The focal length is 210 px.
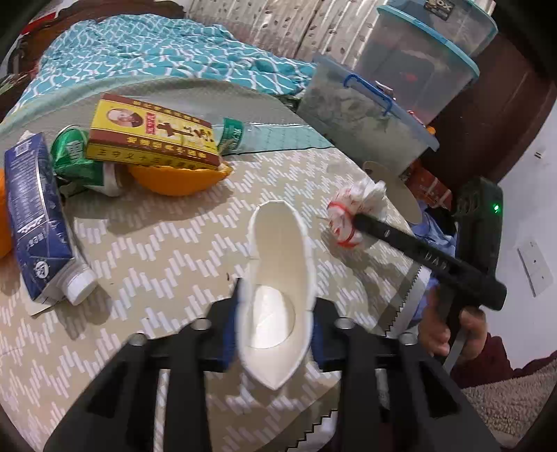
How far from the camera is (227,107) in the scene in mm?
373

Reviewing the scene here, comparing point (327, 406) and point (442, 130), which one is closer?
point (327, 406)

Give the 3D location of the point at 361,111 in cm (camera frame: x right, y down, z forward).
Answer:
(25.2, -35.1, 49.8)

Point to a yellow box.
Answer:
(150, 134)

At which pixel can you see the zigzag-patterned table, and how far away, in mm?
(157, 250), 159 mm

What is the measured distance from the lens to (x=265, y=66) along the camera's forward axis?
69.0cm

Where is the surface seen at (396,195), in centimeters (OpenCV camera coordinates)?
(36.8, -11.5, 55.4)

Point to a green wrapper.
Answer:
(75, 156)

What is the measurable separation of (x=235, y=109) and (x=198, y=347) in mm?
434

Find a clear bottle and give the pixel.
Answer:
[244,134]

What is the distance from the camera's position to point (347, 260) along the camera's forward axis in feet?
0.792

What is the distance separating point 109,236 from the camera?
145 millimetres

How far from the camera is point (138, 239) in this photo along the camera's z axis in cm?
15.7

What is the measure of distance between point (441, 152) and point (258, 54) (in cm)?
122.1

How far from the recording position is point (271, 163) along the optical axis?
29.6 centimetres

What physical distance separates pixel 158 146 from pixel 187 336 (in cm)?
13.7

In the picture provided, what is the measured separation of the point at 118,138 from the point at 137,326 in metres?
0.134

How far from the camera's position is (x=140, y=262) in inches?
5.79

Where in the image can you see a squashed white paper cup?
[279, 275]

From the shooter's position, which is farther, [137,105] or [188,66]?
[188,66]

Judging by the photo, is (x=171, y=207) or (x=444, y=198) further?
(x=444, y=198)

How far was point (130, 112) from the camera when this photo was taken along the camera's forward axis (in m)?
0.121

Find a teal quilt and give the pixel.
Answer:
(139, 52)
